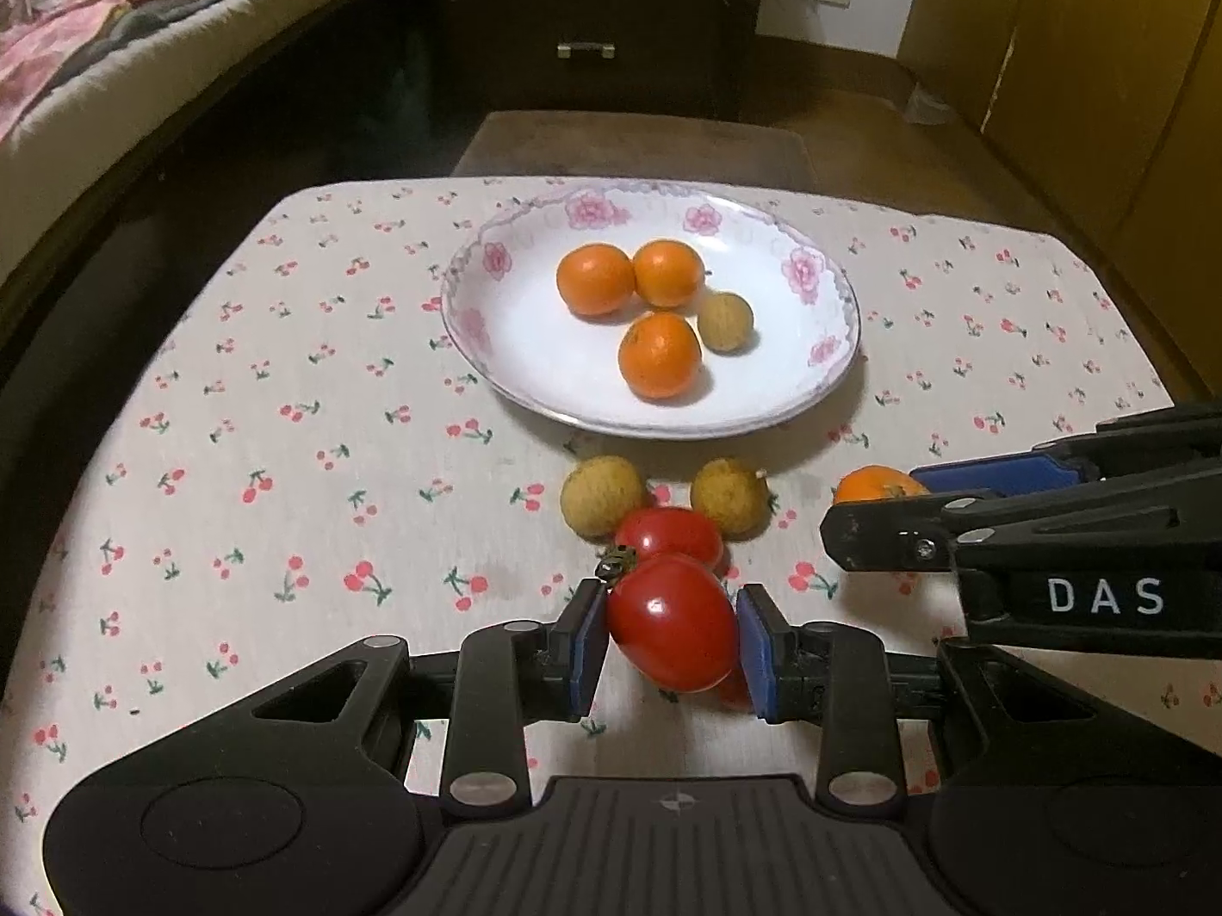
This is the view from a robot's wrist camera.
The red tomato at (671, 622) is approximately 1.1 in in width.
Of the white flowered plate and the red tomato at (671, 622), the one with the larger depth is the white flowered plate.
